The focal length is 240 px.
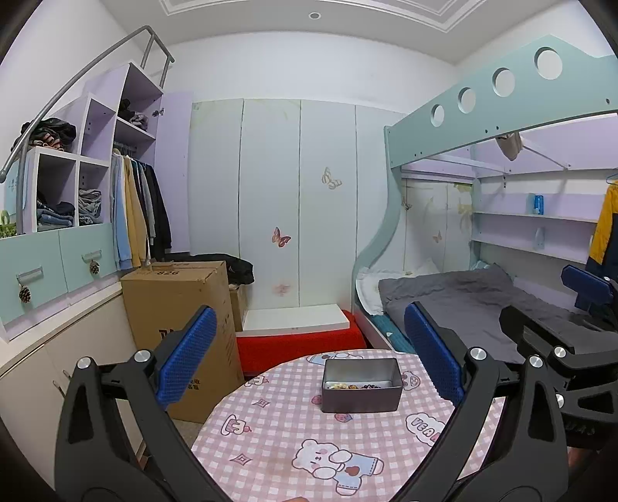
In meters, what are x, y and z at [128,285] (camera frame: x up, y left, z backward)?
(-0.195, 0.749, -0.763)

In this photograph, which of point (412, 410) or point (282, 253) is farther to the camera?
point (282, 253)

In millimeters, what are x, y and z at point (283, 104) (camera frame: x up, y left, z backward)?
(913, 186, -1453)

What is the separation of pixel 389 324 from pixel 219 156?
1459 millimetres

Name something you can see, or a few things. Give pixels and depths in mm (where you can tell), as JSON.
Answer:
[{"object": "grey metal tin", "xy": [361, 386]}, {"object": "pink checked cloth", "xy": [270, 436], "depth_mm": 287}, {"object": "cardboard box", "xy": [168, 299], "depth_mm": 793}]

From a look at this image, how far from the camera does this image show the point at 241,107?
141.1 centimetres

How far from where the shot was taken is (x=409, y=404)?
0.343m

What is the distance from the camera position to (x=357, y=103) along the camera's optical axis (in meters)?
1.536

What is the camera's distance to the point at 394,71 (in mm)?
1551

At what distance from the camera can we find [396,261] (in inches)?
66.17

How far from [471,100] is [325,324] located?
2086 mm

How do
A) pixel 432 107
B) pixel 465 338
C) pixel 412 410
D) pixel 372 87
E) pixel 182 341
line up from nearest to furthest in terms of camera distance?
pixel 182 341 → pixel 412 410 → pixel 465 338 → pixel 432 107 → pixel 372 87

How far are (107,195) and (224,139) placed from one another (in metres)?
0.847

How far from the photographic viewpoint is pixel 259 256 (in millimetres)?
1547

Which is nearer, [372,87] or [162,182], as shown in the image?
[162,182]

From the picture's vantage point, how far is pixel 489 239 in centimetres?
155.3

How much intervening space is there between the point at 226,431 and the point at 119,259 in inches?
38.29

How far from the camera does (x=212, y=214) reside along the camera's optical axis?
4.809 ft
